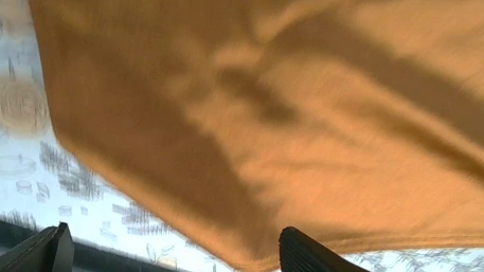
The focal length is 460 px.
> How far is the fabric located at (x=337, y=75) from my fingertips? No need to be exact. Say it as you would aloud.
Nine centimetres.
